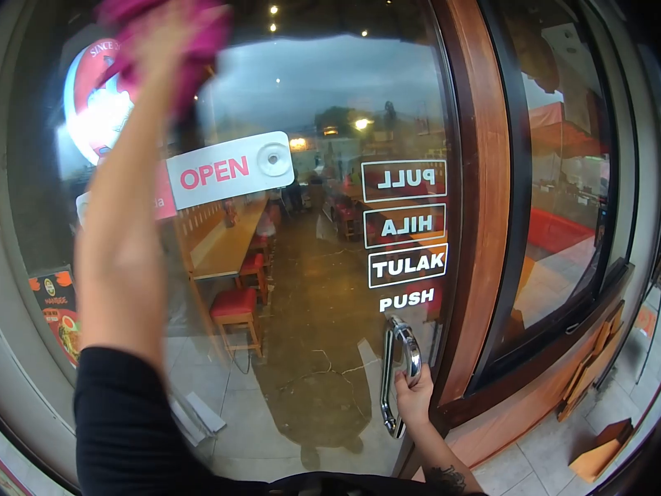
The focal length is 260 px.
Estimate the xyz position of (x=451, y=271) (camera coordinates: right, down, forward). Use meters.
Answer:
(0.210, 0.041, 0.406)

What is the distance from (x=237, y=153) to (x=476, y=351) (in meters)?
0.549

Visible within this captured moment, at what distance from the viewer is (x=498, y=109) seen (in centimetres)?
27.3

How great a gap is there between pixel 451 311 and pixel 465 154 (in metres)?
0.268

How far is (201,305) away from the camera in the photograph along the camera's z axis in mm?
1517

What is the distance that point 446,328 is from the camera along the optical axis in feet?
1.432

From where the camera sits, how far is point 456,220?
371 mm

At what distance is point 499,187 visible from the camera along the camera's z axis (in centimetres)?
31.3

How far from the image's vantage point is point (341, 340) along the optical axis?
77.63 inches

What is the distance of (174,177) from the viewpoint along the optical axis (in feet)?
0.897

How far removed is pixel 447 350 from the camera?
0.436m

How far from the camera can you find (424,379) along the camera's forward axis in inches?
14.02

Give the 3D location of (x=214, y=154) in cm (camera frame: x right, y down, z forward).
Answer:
(-14.2, -11.7, 27.7)

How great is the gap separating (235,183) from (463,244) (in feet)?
1.122

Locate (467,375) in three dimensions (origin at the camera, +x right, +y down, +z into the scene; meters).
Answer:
(0.309, 0.279, 0.454)
